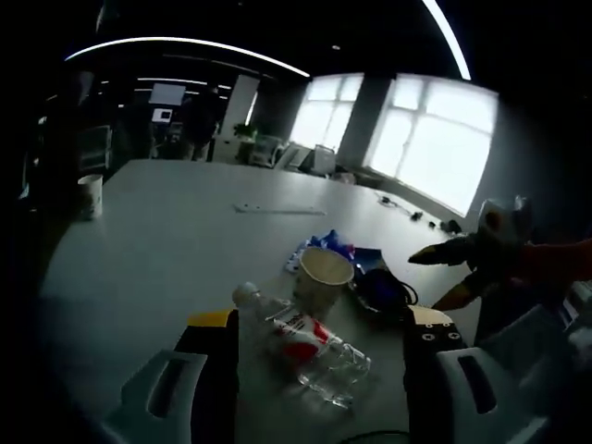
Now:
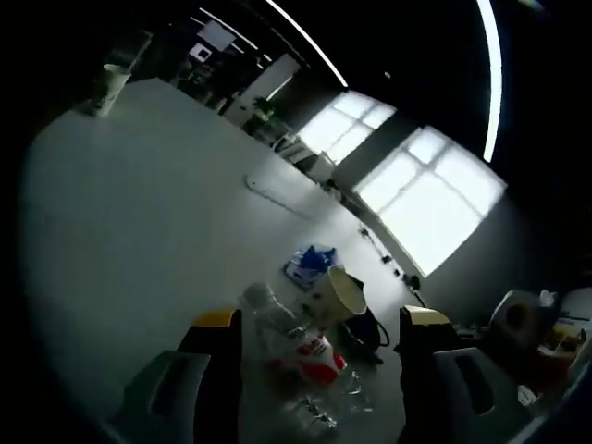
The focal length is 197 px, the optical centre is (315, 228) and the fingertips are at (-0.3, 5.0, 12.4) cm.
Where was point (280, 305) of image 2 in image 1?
[274, 298]
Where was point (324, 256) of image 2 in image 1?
[323, 241]
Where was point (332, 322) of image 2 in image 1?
[327, 299]
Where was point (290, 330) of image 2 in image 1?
[267, 318]
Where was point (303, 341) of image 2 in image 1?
[280, 324]
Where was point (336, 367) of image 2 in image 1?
[318, 342]
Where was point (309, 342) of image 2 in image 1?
[285, 323]
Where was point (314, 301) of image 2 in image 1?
[298, 285]
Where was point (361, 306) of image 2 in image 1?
[345, 275]
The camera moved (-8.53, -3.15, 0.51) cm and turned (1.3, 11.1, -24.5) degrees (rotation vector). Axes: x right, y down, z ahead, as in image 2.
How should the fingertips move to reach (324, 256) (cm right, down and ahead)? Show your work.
Same point in image 1: (323, 241)
Lens distortion: small
Corrected for the turn = (323, 241) rotated by (-1.3, -11.1, 24.5) degrees = (279, 240)
Disparity in x = 279 - 324 = -45 px
Pixels from centre = 279 - 315 = -36 px
Depth = (focal length × move right - pixels from centre × move ahead) / disparity = (197 × (-8.53) - (-36) × 0.51) / (-45) = (-1680.41 - (-18.36)) / (-45) = -1662.05 / (-45) = 36.9 cm
Right of the camera = (x - centre x) × depth / focal length = (324 - 315) × 36.9 / 197 = 1.7 cm
Down from the camera = (y - centre y) × depth / focal length = (256 - 228) × 36.9 / 197 = 5.2 cm
From the fingertips = (right, down, depth) - fingertips = (1.7, 5.2, 36.9) - (-0.3, 5.0, 12.4) = (2.0, 0.2, 24.5) cm
If I closed now, would that point be between the fingertips? no
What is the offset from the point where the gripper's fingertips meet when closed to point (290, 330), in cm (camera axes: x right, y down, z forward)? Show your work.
Same point in image 1: (267, 318)
Lens distortion: small
Corrected for the turn = (267, 318) rotated by (-1.3, -11.1, 24.5) degrees = (186, 292)
Disparity in x = 186 - 290 = -104 px
Pixels from centre = 186 - 315 = -129 px
Depth = (focal length × move right - pixels from centre × move ahead) / disparity = (197 × (-8.53) - (-129) × 0.51) / (-104) = (-1680.41 - (-65.79)) / (-104) = -1614.62 / (-104) = 15.5 cm
Right of the camera ≈ -2.2 cm
Down from the camera ≈ 8.9 cm
From the fingertips = (right, down, depth) - fingertips = (-2.2, 8.9, 15.5) - (-0.3, 5.0, 12.4) = (-1.9, 3.9, 3.1) cm
If I closed now, would that point be between the fingertips? no
